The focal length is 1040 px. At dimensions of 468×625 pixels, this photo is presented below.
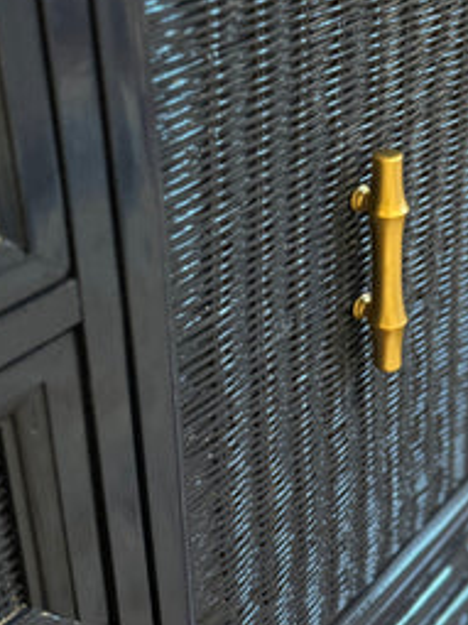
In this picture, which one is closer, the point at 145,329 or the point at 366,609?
the point at 145,329

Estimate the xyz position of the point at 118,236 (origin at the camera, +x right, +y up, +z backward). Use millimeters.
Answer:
(-53, 35, -486)

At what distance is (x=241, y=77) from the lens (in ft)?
1.71

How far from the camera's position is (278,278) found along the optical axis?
60 cm

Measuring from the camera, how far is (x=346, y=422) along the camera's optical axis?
71cm

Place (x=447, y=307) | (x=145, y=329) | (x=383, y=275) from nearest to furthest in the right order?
(x=145, y=329)
(x=383, y=275)
(x=447, y=307)

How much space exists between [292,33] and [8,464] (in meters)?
0.26

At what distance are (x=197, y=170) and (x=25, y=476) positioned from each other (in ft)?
0.54

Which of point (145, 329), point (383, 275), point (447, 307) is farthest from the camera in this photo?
point (447, 307)

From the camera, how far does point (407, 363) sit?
2.48 feet

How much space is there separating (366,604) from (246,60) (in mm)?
458

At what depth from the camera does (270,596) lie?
2.33ft

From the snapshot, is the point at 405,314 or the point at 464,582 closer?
the point at 405,314

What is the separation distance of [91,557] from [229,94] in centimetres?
24

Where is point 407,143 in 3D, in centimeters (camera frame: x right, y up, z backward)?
(11, 11, -66)

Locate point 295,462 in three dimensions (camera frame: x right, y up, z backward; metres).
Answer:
(0.04, -0.09, -0.68)

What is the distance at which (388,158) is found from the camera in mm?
588

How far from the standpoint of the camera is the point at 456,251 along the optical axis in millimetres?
766

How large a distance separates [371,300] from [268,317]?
8cm

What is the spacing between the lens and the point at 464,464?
890 mm

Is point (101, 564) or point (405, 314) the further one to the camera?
point (405, 314)

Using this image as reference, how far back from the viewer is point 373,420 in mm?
738

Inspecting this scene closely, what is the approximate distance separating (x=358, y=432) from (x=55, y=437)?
0.92 feet
